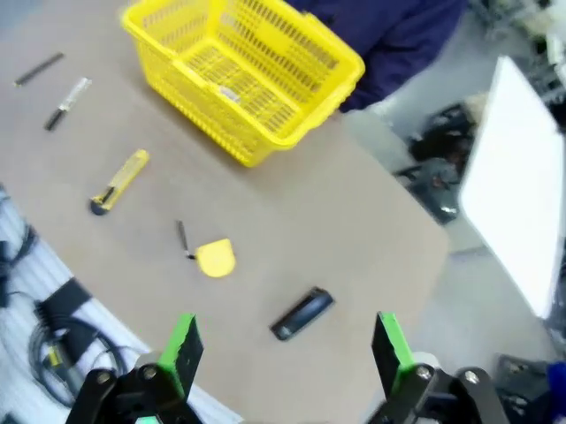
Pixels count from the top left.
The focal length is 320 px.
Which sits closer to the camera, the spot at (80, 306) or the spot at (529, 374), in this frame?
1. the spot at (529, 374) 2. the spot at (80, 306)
2

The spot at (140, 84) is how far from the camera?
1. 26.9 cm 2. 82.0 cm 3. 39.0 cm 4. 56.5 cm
4

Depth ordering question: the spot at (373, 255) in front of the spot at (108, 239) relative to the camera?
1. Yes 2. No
2

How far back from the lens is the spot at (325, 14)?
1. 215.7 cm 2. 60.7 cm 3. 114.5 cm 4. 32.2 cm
2

